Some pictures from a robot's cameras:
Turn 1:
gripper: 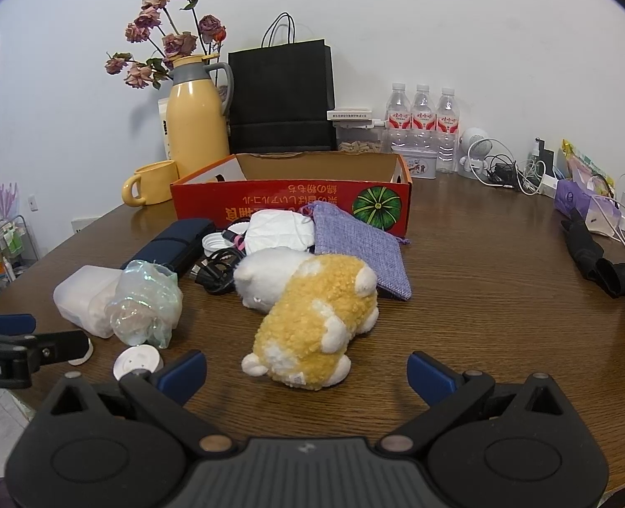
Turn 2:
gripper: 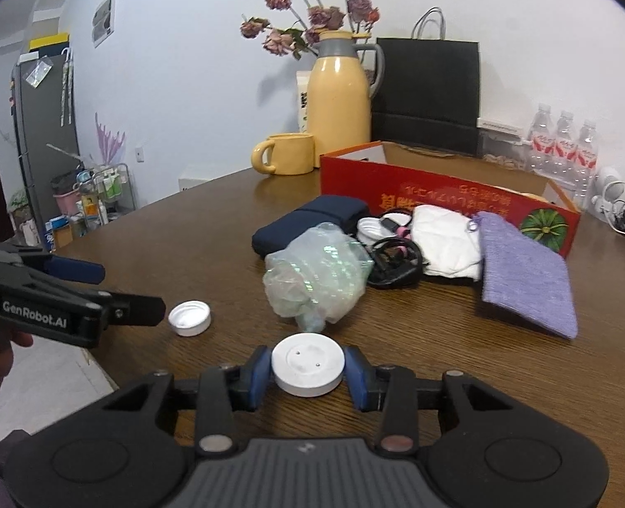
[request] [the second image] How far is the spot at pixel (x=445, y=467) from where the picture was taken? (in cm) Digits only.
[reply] 4.3
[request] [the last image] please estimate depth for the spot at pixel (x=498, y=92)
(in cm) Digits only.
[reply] 58.3
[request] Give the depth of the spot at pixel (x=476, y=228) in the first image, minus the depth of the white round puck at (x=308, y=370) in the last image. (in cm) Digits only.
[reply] 27.0
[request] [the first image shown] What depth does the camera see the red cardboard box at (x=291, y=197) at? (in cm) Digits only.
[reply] 37.8
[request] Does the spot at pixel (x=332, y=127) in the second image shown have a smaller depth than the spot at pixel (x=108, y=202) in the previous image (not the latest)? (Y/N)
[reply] Y
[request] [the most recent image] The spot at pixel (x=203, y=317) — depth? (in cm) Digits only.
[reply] 20.1
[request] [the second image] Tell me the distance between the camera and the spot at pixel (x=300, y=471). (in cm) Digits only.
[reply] 4.5
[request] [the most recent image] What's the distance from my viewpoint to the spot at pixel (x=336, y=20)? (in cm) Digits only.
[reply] 54.9
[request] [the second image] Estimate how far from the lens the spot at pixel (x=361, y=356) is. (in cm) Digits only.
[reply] 12.0
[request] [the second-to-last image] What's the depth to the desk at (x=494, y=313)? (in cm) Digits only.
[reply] 24.1
